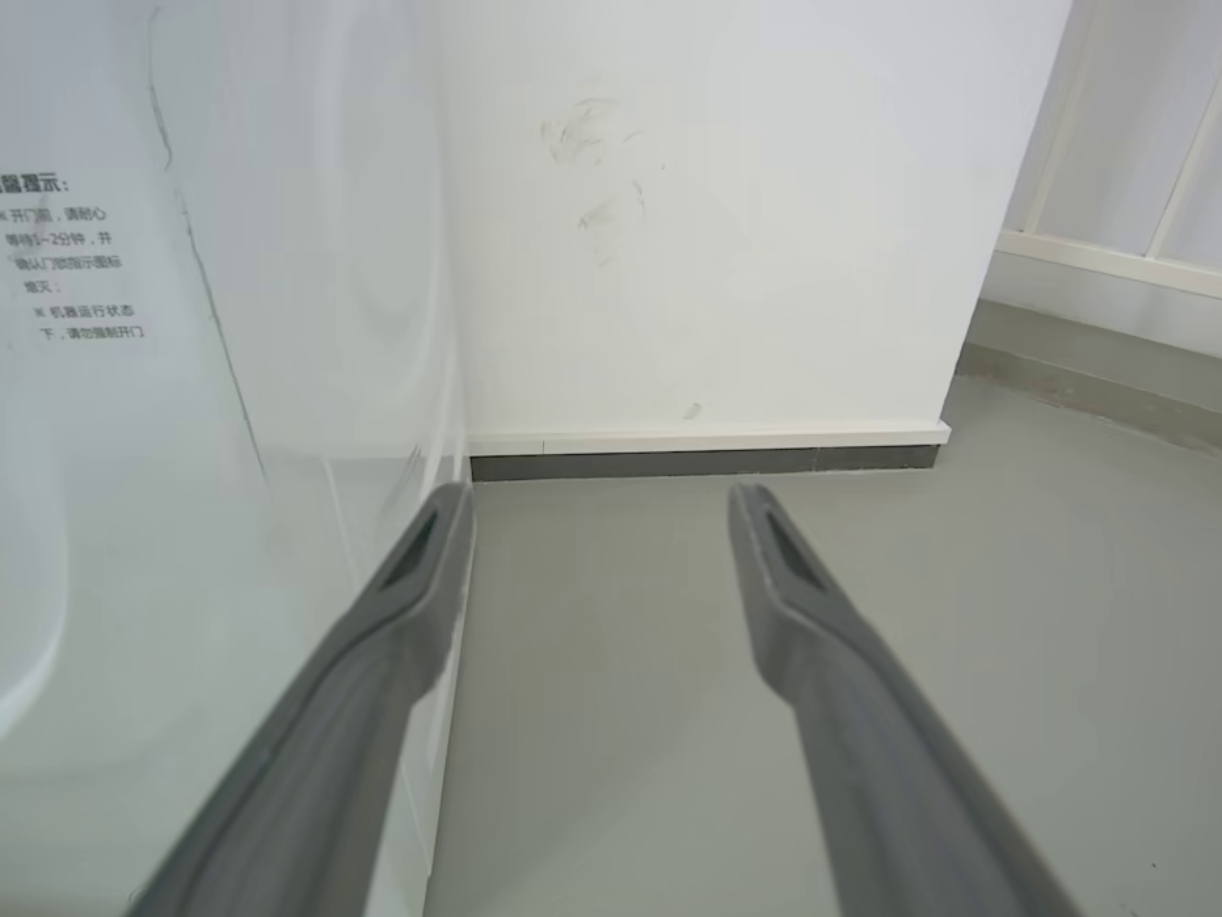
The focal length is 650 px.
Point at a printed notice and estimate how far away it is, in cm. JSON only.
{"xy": [60, 264], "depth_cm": 17.6}
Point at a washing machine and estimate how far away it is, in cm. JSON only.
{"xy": [113, 434], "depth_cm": 20.5}
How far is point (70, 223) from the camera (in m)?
0.170
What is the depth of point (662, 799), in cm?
55.6
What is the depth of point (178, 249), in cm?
17.7
